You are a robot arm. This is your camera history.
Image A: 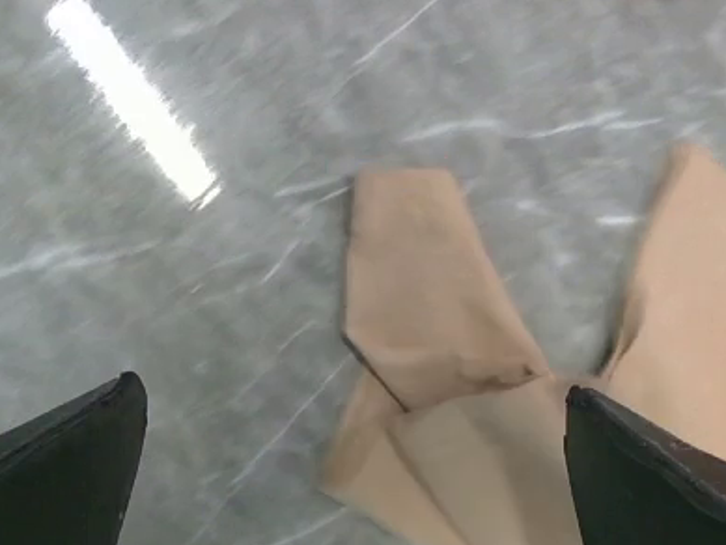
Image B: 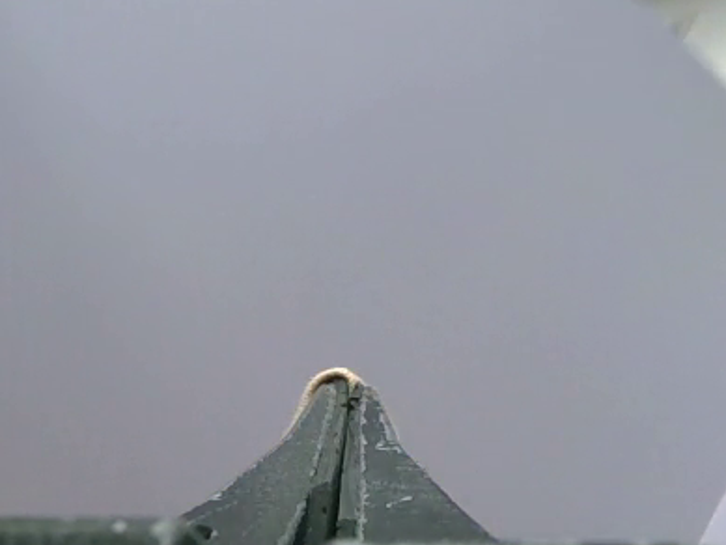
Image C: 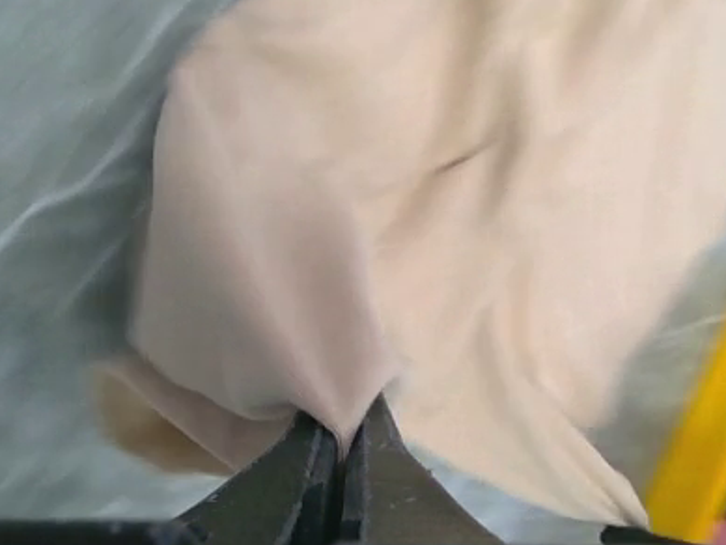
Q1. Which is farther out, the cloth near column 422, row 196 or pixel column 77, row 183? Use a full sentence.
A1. Checking the cloth near column 422, row 196 against pixel column 77, row 183, the farther from the camera turns out to be the cloth near column 422, row 196.

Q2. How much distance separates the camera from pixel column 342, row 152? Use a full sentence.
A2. Pixel column 342, row 152 sits 0.305 metres from the camera.

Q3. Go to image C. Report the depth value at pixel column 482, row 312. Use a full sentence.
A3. The photo places pixel column 482, row 312 at a depth of 0.384 metres.

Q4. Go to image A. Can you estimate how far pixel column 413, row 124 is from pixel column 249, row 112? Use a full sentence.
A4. The distance from pixel column 249, row 112 to pixel column 413, row 124 is 0.067 metres.

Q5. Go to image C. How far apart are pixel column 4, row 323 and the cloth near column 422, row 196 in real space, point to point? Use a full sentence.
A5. The Euclidean distance from pixel column 4, row 323 to the cloth near column 422, row 196 measures 0.183 metres.

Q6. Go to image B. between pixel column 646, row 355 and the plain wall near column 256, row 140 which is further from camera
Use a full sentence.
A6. Measured from the camera, the farther of pixel column 646, row 355 and the plain wall near column 256, row 140 is pixel column 646, row 355.

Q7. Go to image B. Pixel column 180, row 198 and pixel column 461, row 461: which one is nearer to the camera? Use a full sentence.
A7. Between pixel column 180, row 198 and pixel column 461, row 461, the one that comes first in depth is pixel column 180, row 198.

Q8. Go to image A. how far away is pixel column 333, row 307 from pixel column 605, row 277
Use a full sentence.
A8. The vector from pixel column 605, row 277 to pixel column 333, row 307 has a length of 0.133 metres.

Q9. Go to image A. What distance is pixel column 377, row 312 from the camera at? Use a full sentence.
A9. From the lens, pixel column 377, row 312 is about 0.298 metres away.

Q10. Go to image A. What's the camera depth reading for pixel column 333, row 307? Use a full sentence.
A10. The z-distance from the camera to pixel column 333, row 307 is 0.291 metres.

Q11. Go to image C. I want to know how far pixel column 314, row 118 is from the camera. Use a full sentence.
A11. The range from the camera to pixel column 314, row 118 is 0.293 metres.

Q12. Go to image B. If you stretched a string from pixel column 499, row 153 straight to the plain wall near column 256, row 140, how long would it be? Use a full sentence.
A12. Pixel column 499, row 153 and the plain wall near column 256, row 140 are 0.260 metres apart.

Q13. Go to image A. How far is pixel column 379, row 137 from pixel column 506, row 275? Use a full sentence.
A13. In the real scene, pixel column 379, row 137 and pixel column 506, row 275 are separated by 0.082 metres, point to point.

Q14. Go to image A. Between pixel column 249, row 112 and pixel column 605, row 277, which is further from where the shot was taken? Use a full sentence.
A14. Ranking pixel column 605, row 277 and pixel column 249, row 112 by depth, the farther comes out as pixel column 605, row 277.

